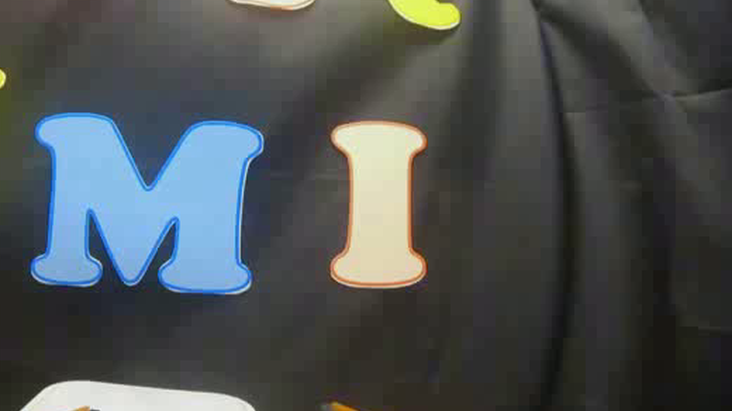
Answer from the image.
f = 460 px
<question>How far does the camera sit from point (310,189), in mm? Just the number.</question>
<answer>700</answer>
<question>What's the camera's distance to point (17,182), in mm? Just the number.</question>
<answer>516</answer>
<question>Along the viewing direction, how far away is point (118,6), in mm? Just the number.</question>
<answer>596</answer>
